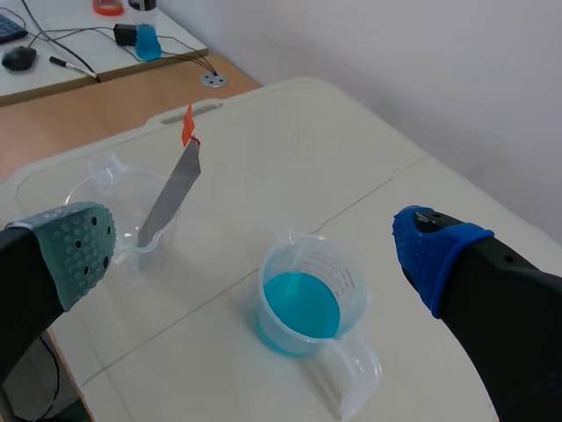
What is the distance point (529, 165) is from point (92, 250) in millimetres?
687

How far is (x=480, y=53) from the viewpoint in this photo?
559 mm

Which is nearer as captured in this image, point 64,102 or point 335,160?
point 335,160

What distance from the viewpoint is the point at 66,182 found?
15.63 inches

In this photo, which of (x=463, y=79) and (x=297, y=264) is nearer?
(x=297, y=264)

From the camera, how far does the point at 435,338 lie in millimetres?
359

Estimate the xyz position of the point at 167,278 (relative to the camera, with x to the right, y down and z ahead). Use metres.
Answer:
(-0.121, 0.071, 0.349)

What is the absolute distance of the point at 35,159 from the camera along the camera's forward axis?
68.3 centimetres

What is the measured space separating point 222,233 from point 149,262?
84 mm

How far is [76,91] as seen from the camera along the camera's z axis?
2.718 ft

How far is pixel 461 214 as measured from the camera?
1.580 feet

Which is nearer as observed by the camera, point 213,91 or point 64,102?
point 64,102

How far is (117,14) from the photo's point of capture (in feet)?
3.47

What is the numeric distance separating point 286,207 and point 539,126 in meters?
0.45

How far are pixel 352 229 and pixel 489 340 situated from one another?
35.5cm

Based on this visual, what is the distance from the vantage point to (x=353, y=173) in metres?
0.49

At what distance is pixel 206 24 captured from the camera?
3.371 feet

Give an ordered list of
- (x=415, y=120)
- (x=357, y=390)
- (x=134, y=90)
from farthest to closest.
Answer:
(x=134, y=90) → (x=415, y=120) → (x=357, y=390)

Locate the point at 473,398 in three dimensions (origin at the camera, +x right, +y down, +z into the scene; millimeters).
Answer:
(181, 184, 328)

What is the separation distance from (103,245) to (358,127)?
51.4 cm

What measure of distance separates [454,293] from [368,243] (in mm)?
339

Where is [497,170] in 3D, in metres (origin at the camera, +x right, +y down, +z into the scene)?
(0.390, -0.072, 0.629)

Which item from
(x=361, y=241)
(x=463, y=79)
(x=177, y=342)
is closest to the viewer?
(x=177, y=342)
